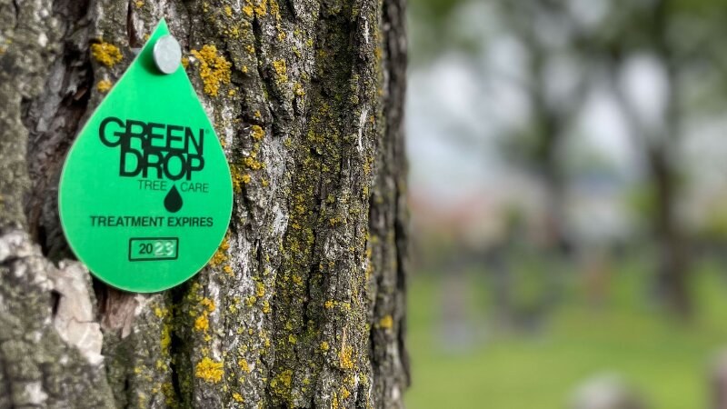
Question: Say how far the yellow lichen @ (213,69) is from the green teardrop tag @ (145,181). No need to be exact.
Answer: 43 mm

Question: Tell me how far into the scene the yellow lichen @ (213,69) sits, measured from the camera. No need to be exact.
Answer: 305 mm

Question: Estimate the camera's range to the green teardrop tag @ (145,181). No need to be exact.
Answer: 289 mm

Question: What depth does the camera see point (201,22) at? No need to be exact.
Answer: 304 mm

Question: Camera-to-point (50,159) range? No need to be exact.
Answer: 280 mm

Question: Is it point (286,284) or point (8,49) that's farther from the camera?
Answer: point (286,284)

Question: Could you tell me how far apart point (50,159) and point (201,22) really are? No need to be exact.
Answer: 64 mm

